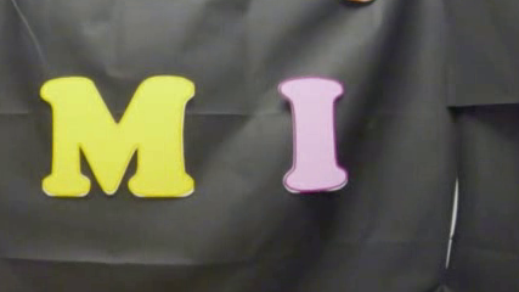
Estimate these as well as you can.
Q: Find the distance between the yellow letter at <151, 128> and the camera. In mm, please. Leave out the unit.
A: 863
